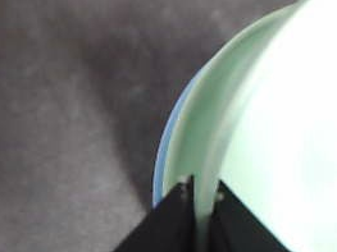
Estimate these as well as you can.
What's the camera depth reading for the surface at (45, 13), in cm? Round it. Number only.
26

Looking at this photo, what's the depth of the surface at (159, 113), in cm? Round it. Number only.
26

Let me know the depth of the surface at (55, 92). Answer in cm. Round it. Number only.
26

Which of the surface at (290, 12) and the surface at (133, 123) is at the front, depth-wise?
surface at (290, 12)

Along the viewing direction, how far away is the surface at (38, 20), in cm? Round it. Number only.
26

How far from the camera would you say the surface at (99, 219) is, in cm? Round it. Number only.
25

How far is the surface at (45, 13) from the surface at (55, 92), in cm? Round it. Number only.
4

